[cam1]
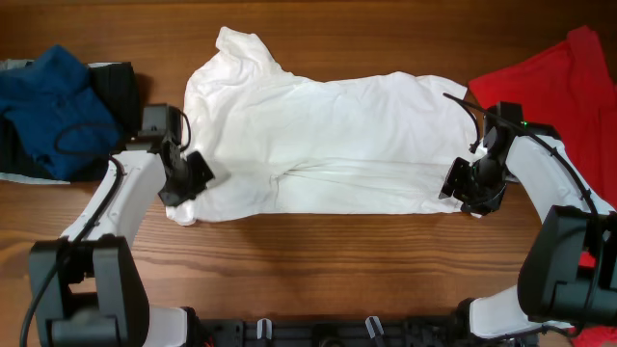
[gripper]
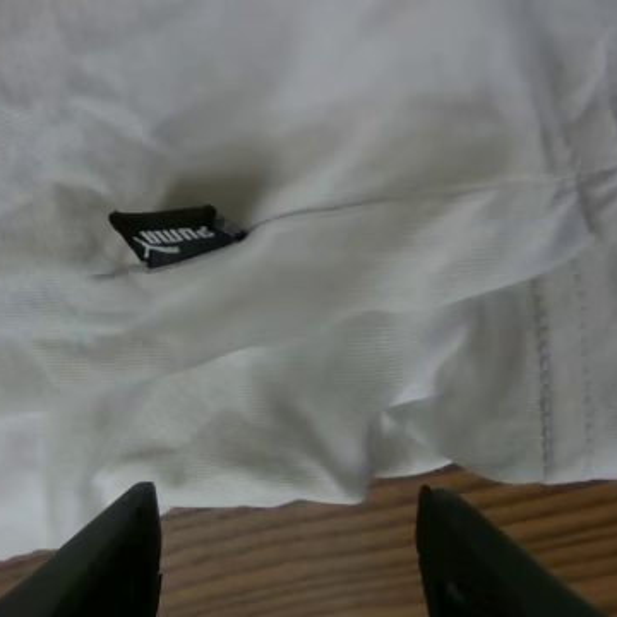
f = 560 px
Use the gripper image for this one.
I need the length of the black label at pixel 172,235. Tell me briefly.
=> 22 mm end to end.
